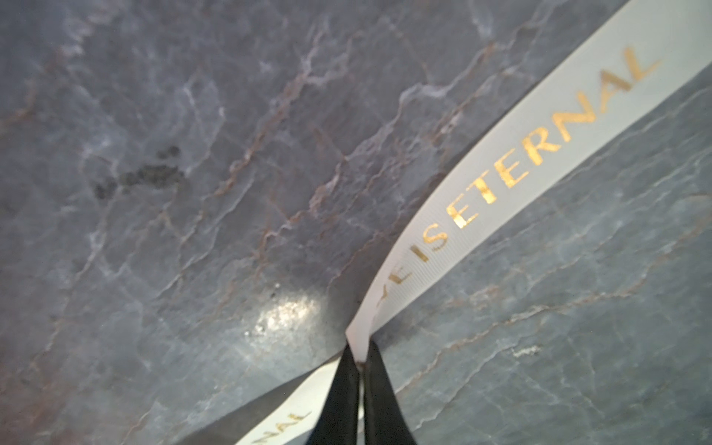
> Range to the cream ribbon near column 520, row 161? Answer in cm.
7.1 cm
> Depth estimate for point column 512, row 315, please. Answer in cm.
9.2 cm
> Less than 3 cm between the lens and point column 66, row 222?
No
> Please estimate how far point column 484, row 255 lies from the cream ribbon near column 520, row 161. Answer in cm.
2.9 cm
